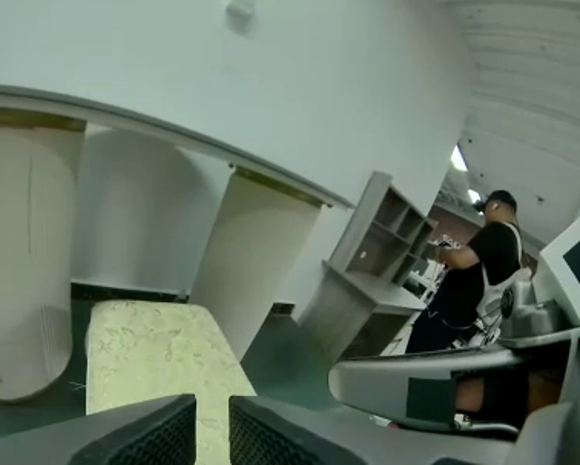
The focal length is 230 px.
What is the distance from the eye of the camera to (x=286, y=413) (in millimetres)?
77

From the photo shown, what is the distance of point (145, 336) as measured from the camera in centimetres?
28.6

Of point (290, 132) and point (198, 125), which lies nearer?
point (198, 125)

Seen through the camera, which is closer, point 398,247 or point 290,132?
point 290,132

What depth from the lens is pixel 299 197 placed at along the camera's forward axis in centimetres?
56.6

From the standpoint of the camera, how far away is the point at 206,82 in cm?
72.0

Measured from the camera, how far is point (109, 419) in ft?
0.161

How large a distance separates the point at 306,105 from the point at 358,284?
0.890 m

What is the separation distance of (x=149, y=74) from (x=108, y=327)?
0.766 meters

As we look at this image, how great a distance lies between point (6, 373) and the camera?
185mm

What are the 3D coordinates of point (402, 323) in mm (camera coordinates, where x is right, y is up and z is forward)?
(838, -603, 1601)

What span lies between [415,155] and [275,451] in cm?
179.1

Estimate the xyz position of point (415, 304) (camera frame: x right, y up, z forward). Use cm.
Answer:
(89.1, -45.7, 157.3)

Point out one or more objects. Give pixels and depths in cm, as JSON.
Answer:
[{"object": "stool", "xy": [155, 362], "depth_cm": 25.6}]

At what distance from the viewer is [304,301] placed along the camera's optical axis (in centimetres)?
145.6

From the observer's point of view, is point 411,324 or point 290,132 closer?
point 290,132

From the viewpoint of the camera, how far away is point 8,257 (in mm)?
196

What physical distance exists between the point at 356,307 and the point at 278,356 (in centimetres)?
49.6
